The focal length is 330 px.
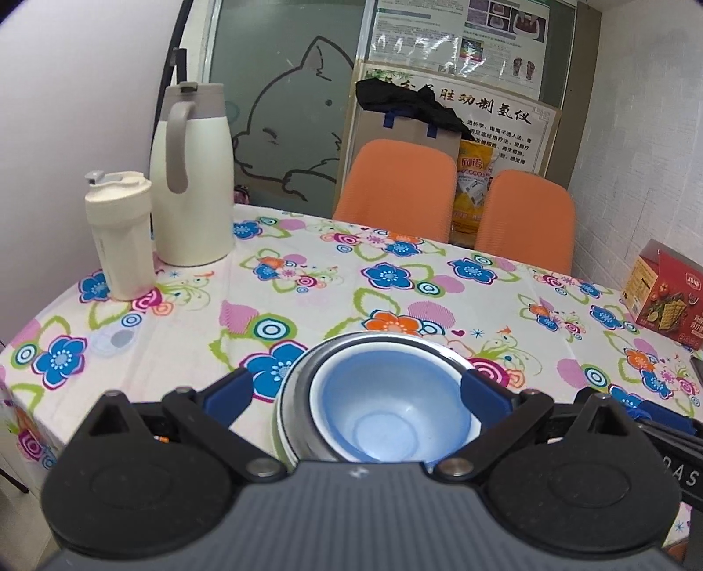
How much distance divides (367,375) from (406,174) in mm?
866

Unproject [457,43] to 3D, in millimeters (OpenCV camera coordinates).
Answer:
(413, -1087, 1081)

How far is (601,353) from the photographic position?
0.388 metres

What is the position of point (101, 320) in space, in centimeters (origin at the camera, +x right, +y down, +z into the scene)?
(-30.7, 3.3, 29.2)

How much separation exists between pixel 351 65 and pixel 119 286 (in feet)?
4.624

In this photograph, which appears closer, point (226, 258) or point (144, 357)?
point (144, 357)

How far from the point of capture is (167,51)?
18.29 inches

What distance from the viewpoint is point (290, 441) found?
19.0 cm

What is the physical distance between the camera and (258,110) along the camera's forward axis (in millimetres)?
1422

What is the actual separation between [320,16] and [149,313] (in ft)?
5.080

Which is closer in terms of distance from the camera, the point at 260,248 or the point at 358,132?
the point at 260,248

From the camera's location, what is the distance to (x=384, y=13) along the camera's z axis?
106.0 cm

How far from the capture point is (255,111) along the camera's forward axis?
56.17 inches

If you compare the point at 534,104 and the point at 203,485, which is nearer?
the point at 203,485

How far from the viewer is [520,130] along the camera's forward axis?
4.010 feet

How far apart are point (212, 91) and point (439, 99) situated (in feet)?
3.953

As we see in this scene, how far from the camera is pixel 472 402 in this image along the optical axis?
12.5 cm

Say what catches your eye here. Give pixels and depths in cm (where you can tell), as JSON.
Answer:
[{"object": "cream tumbler", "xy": [119, 233], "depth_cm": 28.4}, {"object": "blue bowl", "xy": [387, 413], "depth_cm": 24.6}, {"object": "red cracker box", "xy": [668, 294]}, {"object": "steel bowl", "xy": [299, 387], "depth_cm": 20.5}, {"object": "cream thermos jug", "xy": [193, 176], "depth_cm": 35.7}]
